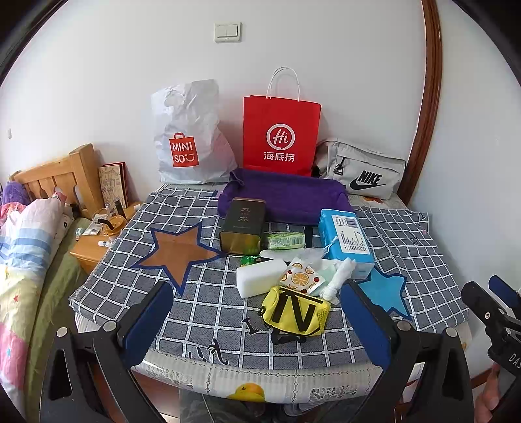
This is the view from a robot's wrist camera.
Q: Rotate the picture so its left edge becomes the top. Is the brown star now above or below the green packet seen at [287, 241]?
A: Above.
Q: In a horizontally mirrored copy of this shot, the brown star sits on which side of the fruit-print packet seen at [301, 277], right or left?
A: Right.
